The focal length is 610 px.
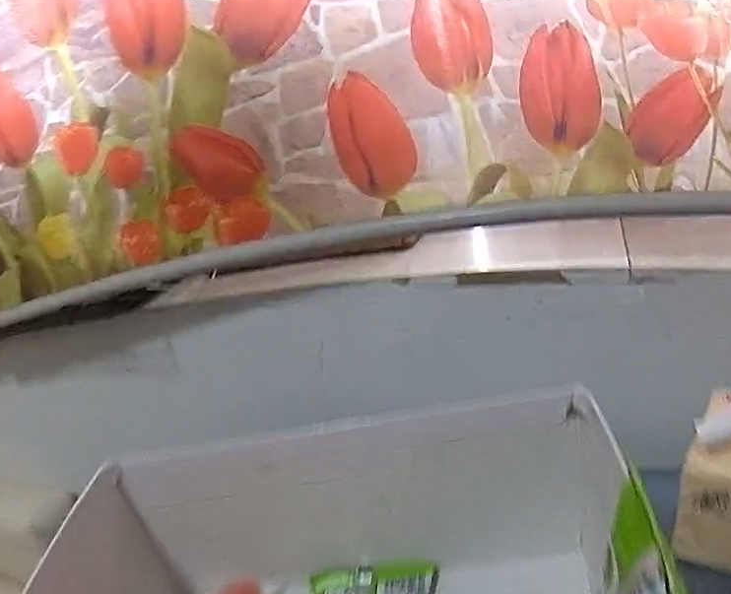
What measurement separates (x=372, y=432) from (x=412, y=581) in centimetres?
10.0

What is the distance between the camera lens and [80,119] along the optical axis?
50.4 centimetres

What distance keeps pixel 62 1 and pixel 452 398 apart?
51.0cm

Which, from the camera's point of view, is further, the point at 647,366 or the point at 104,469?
the point at 647,366

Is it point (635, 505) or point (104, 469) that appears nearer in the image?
point (635, 505)

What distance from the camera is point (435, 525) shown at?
332 millimetres

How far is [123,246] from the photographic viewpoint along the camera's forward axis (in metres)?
0.540

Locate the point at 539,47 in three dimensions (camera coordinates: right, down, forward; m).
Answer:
(0.119, -0.184, 0.395)

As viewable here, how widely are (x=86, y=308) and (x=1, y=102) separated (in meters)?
0.253

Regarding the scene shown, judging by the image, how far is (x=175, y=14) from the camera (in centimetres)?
44.4

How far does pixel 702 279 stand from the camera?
41.5 cm

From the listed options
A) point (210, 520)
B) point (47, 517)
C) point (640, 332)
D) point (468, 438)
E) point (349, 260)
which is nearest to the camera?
point (468, 438)

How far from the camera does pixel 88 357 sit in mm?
671

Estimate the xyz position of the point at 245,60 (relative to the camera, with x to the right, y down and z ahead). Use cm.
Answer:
(-9.1, -19.1, 44.9)

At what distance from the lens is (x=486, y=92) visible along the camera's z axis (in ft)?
1.374

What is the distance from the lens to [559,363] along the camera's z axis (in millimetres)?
479

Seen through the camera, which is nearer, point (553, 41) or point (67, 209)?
point (553, 41)

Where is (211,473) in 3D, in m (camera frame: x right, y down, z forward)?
(-0.090, 0.099, 0.332)

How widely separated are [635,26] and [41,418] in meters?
0.817

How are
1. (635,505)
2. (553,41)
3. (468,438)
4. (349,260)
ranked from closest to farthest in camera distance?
(635,505) < (468,438) < (553,41) < (349,260)

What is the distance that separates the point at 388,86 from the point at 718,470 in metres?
0.336

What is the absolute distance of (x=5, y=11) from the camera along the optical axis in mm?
464

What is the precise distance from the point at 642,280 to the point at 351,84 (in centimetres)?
26.2
